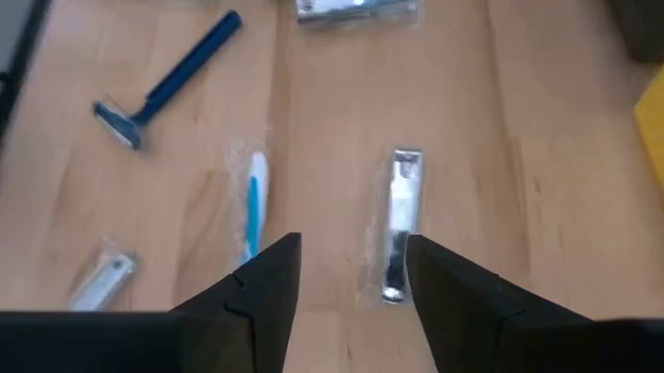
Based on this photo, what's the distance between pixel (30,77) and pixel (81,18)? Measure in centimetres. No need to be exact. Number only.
6
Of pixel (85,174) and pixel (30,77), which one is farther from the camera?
pixel (30,77)
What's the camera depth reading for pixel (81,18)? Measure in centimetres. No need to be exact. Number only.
26
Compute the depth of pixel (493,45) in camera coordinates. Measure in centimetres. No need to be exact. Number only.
20
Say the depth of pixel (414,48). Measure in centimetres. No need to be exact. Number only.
21
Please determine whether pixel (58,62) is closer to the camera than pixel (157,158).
Nope.
